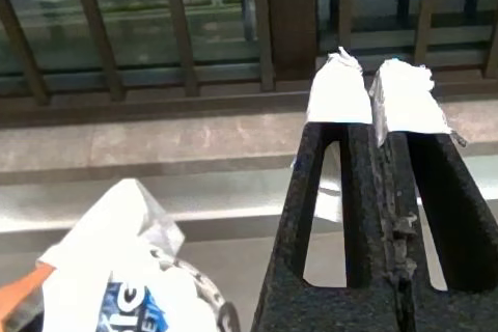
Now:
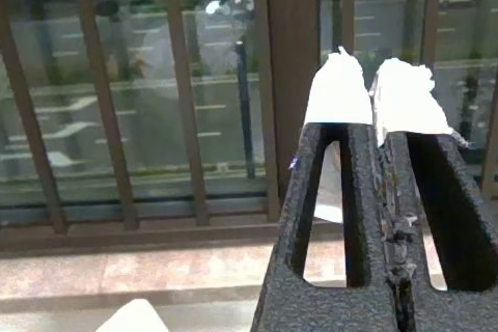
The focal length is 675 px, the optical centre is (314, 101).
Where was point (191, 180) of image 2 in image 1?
[177, 45]
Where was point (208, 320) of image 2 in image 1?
[200, 188]
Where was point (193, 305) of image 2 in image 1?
[185, 176]
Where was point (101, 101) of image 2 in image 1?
out of view
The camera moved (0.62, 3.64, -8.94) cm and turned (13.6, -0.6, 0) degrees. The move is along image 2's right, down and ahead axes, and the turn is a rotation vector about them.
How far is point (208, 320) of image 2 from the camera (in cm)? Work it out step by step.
Match in image 1: (200, 188)
Lens distortion: small
Without the rotation = (200, 188) rotated by (-13.6, 0.6, 0) degrees = (200, 359)
Disparity in y = 359 - 320 = 39 px
Pixels from centre = 359 - 101 = 258 px
Depth = (focal length * move down - pixels from centre * move ahead) / disparity = (675 * 3.64 - 258 * (-8.94)) / 39 = (2457 - (-2306.52)) / 39 = 4763.52 / 39 = 122.1 cm
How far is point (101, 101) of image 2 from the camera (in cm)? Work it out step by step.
Match in image 1: out of view, so can't triangulate
Estimated depth ≈ 107.6 cm
